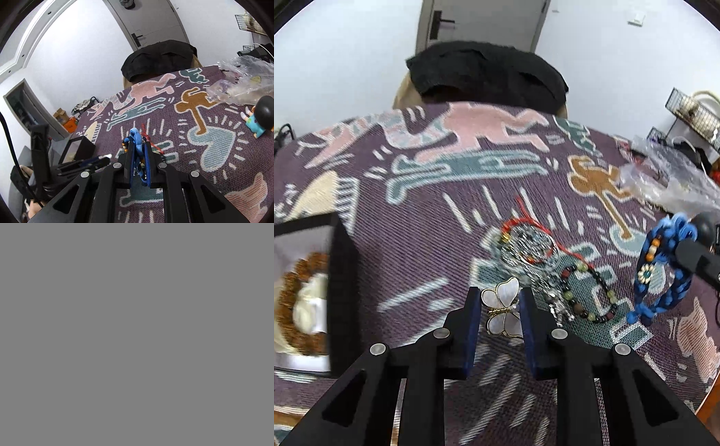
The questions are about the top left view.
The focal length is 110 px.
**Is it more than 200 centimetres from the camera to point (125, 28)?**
no

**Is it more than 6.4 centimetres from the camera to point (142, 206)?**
yes

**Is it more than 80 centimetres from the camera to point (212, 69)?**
no

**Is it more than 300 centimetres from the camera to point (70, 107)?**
no

